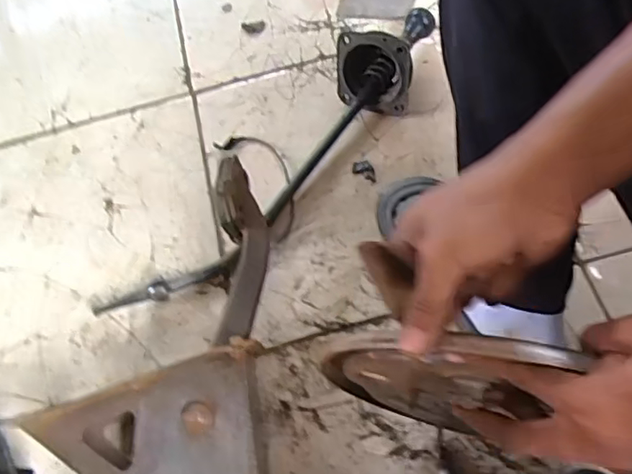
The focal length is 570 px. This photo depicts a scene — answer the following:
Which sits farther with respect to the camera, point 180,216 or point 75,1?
point 75,1

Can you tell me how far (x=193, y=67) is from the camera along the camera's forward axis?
0.830 meters

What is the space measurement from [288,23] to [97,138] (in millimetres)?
328

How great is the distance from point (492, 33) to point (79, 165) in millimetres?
580

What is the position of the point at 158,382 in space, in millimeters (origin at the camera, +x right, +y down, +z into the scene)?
(-156, 144, 561)

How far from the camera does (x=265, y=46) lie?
0.841 metres

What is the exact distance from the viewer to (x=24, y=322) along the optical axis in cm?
68.0

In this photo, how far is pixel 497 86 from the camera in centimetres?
42.4

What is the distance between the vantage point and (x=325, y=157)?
0.745 metres

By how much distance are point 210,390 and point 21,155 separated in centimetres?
45.3

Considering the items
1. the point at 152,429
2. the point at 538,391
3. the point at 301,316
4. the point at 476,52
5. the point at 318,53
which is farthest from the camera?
the point at 318,53

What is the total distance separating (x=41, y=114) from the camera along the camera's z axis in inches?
31.57

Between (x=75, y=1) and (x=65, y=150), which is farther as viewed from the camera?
(x=75, y=1)

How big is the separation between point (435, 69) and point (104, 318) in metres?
0.551

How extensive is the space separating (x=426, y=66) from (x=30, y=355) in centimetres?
63.3

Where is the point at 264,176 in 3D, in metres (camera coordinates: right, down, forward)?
(-0.067, -0.080, 0.745)

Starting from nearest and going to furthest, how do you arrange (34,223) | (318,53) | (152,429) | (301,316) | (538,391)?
(538,391) < (152,429) < (301,316) < (34,223) < (318,53)

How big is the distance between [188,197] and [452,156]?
0.345 meters

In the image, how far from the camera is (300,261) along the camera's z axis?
0.691 m

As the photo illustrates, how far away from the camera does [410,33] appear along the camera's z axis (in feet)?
2.568

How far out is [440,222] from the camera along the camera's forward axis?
330 mm

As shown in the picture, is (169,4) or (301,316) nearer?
(301,316)

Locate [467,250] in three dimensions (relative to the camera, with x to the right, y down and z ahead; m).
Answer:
(0.085, 0.008, 0.321)
